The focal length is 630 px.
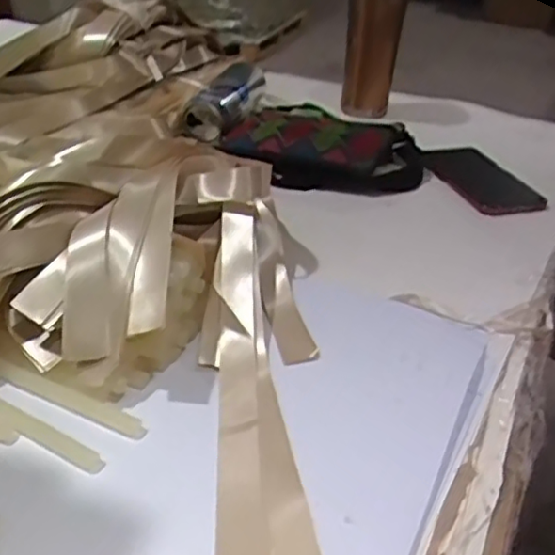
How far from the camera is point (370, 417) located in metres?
0.41

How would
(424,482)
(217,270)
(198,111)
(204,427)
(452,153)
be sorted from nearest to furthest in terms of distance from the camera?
(424,482) → (204,427) → (217,270) → (198,111) → (452,153)

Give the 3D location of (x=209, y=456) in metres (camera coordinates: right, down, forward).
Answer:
(-0.042, 0.110, 0.388)

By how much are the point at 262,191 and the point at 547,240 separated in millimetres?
375

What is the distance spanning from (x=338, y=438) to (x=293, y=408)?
0.04 m

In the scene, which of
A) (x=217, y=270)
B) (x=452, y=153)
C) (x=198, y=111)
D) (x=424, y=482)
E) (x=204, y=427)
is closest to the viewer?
(x=424, y=482)

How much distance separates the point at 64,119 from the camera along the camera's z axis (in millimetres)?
863

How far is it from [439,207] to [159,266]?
0.35 m

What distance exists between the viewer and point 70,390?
16.52 inches

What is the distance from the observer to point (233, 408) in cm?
41.8

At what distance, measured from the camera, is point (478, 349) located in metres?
0.45

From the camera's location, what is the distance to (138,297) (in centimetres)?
42.0

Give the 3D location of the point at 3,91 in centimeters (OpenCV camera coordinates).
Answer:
(-38.0, -25.7, 86.9)

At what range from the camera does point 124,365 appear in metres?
0.42

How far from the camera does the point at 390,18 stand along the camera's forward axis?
2.588 feet

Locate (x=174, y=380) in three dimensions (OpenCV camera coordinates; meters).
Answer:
(-0.072, 0.072, 0.441)

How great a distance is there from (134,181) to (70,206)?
0.173ft

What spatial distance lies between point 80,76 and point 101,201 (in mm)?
433

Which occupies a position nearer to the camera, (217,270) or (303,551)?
(303,551)

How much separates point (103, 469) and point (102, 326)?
9.3 centimetres

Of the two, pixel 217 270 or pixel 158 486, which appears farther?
pixel 217 270

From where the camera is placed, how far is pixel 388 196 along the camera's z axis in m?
0.69
